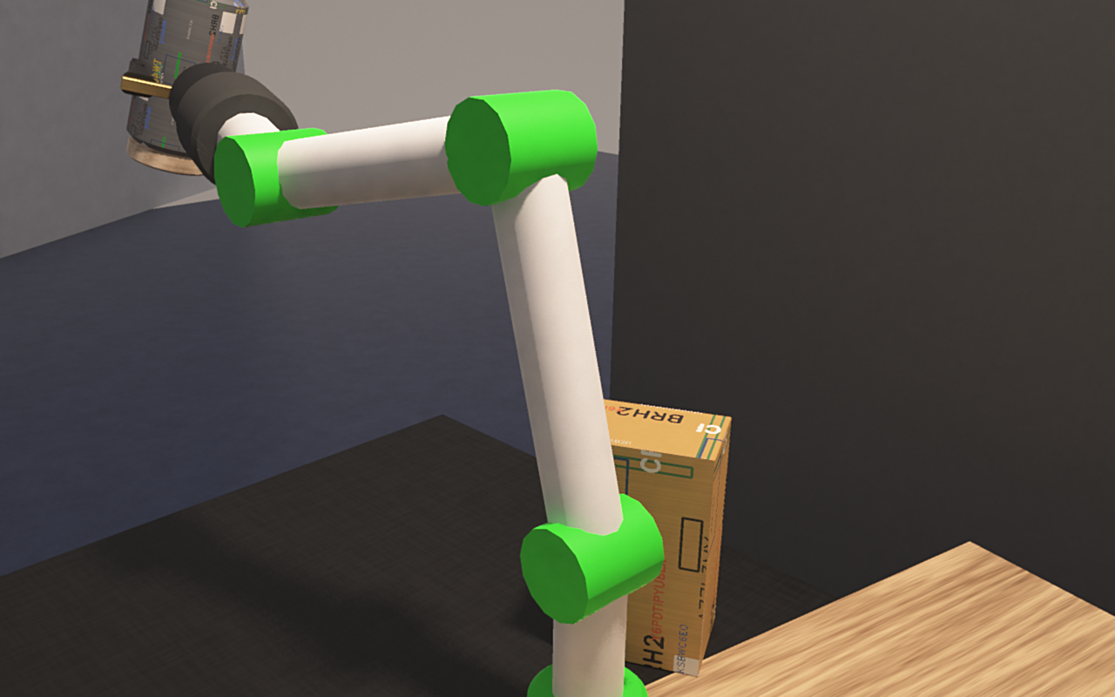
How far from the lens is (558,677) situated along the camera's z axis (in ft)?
1.85

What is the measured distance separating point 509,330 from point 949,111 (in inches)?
93.02

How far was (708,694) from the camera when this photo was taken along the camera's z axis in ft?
2.07

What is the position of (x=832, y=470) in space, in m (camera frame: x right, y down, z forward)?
(0.286, 0.127, 1.043)

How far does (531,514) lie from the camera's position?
841mm

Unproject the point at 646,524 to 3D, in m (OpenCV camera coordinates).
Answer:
(0.049, 0.096, 0.546)

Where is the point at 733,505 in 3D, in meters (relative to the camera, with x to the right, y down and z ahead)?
(0.201, 0.180, 1.150)

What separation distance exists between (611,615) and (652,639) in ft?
0.39

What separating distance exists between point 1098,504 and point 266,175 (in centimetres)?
73.2

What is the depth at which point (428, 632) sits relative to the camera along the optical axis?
0.69m

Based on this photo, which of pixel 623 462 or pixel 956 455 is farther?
pixel 956 455

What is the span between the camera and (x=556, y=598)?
534 millimetres

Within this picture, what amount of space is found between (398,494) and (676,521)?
13.06 inches

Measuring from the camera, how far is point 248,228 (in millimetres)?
4374

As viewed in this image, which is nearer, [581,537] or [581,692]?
[581,537]

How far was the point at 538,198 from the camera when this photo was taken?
502 mm

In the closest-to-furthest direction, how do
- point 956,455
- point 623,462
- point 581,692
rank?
point 581,692 → point 623,462 → point 956,455

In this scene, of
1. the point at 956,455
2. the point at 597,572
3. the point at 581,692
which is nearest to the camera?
the point at 597,572

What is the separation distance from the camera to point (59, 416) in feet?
8.26

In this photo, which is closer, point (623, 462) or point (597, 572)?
point (597, 572)

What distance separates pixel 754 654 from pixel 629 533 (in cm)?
19.4

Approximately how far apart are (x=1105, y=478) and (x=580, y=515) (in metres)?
0.56

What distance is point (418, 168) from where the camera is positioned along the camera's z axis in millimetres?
531
